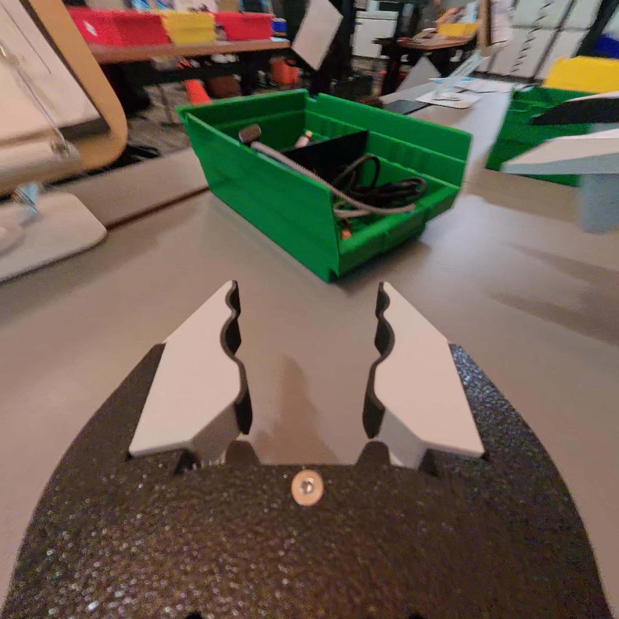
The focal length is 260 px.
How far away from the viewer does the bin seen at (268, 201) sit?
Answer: 26.5 cm.
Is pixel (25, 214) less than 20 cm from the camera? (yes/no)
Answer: No.
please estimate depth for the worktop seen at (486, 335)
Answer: 23.1 cm.
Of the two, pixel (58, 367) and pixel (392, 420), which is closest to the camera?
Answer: Pixel (392, 420).
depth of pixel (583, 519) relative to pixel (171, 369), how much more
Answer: 6.6 cm.
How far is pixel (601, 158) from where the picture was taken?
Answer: 13.8 cm.
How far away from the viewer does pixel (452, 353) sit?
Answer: 8.6 cm.
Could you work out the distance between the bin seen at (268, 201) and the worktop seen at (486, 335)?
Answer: 24.2 cm.
